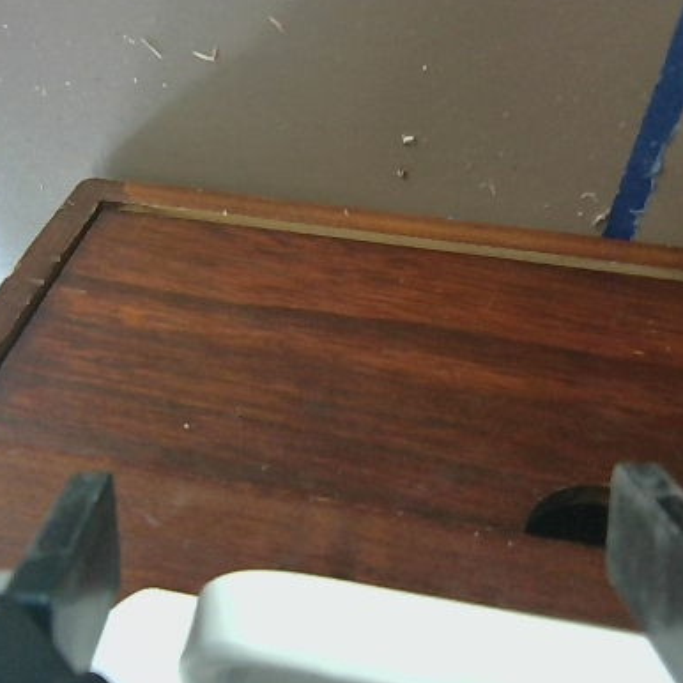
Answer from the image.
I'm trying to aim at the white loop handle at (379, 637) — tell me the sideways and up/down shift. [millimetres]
Right: 4 mm; down: 37 mm
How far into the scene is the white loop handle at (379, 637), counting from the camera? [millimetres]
169 mm
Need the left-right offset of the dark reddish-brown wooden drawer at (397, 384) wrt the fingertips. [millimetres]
Right: 12 mm
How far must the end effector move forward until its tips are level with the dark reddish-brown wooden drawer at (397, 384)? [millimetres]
65 mm
